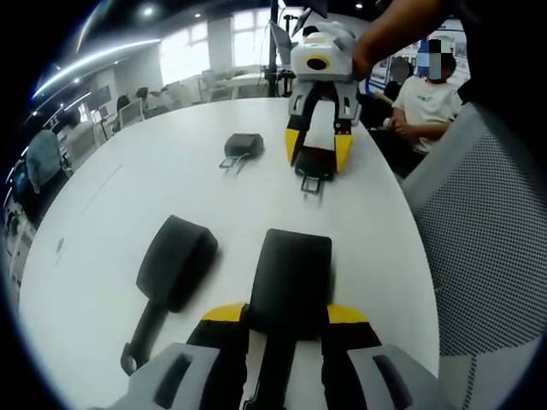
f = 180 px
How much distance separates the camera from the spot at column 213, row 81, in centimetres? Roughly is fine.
Somewhere near 201 cm.

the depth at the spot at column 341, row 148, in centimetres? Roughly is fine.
Its depth is about 20 cm.

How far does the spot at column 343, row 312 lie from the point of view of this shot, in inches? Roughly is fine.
Depth: 3 in.

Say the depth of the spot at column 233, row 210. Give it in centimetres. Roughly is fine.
The camera is 19 cm from the spot at column 233, row 210.

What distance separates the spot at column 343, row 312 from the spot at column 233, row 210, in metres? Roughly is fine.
About 0.15 m apart.

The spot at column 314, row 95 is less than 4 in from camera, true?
No

